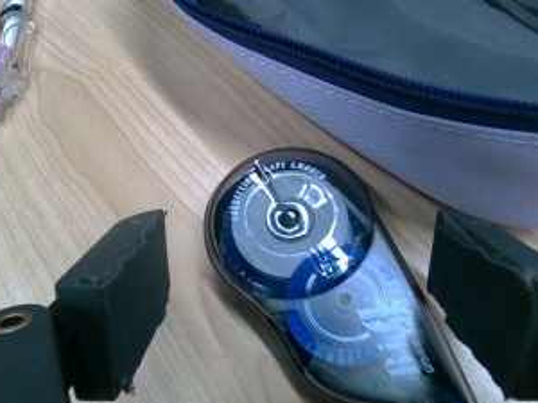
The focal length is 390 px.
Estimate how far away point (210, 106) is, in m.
0.153
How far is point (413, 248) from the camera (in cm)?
11.7
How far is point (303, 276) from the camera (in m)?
0.103
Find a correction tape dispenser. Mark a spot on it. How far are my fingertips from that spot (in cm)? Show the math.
Where the fingertips would meet: at (299, 237), depth ≈ 11.2 cm
Correction tape dispenser: at (320, 276), depth ≈ 10.2 cm
Ahead = object depth − fingertip depth = 10.2 − 11.2 = -1.0 cm
Right of the fingertips ≈ 0.5 cm
Down from the fingertips ≈ 1.0 cm
Total distance = √(ahead² + right² + down²) = √((-1.0)² + 0.5² + 1.0²) = 1.5 cm
